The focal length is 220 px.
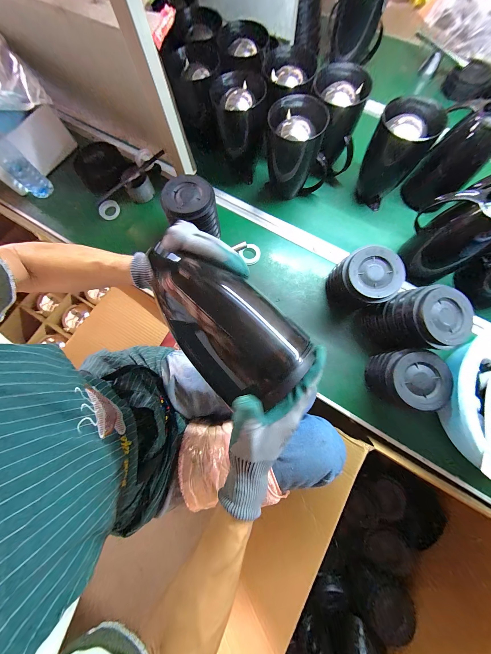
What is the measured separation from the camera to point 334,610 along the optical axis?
60.4cm

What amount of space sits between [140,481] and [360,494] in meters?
0.700

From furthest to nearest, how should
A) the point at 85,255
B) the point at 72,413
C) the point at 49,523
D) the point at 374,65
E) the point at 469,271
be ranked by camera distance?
the point at 374,65, the point at 469,271, the point at 85,255, the point at 72,413, the point at 49,523

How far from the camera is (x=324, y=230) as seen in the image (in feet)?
2.188

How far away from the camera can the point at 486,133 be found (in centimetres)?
45.4

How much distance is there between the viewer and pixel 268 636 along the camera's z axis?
41.9 centimetres

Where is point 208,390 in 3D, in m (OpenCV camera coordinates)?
(-0.072, 0.125, 0.422)

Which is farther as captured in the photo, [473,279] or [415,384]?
[473,279]

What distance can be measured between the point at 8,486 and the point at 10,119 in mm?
815

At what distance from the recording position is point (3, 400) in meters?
0.185

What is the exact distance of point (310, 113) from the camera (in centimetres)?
51.6

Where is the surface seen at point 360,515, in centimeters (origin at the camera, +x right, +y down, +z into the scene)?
(35.8, 58.5, 66.9)

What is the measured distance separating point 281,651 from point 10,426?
23.91 inches

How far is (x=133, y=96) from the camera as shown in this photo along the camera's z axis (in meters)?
0.539

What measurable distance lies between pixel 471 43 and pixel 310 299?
5.200 feet

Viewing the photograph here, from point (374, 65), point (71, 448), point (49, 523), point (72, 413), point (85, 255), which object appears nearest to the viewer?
point (49, 523)

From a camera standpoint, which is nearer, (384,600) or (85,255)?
(85,255)

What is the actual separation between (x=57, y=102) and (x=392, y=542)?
166.6 centimetres

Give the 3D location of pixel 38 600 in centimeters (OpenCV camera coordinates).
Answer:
(-14.9, 19.7, 15.5)

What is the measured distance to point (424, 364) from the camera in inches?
16.52

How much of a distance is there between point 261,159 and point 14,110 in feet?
1.976

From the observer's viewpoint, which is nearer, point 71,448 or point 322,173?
point 71,448

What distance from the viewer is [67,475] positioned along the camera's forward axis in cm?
20.8
